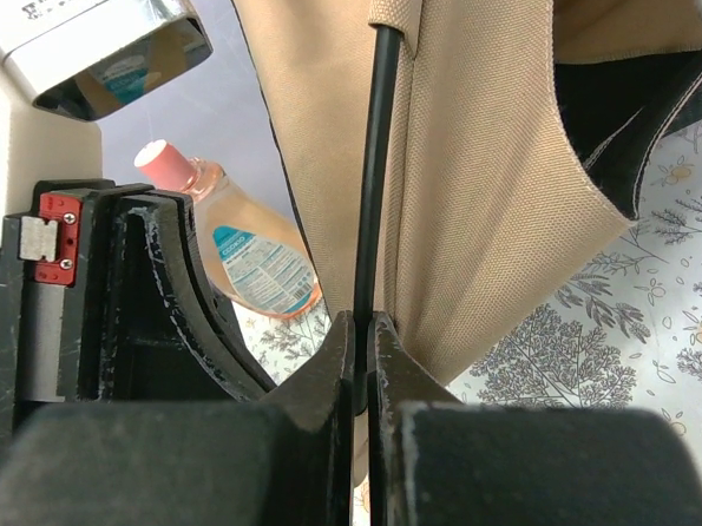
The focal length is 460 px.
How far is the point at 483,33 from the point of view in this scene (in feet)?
0.43

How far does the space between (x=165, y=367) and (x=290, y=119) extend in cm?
10.6

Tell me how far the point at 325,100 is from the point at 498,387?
0.24 m

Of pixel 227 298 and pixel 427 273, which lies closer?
pixel 427 273

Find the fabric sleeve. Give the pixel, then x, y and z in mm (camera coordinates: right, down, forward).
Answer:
[479, 155], at (39, -33, 139)

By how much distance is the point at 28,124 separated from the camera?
102mm

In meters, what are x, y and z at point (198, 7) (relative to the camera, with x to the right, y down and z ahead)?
(-0.138, -0.231, 0.420)

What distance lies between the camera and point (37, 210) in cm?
10.5

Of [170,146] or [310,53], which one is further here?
[170,146]

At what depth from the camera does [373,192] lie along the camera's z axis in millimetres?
125

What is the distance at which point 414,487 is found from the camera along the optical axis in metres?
0.03

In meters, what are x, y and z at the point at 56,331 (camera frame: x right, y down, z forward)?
(-0.066, 0.015, 0.104)

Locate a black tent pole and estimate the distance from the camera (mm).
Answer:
(375, 168), 123 mm

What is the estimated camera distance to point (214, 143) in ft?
1.63

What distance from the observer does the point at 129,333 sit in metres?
0.12

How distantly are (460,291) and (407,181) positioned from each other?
0.04m

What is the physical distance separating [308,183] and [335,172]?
13 mm

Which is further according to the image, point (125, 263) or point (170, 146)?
point (170, 146)

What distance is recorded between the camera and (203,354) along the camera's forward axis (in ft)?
0.41
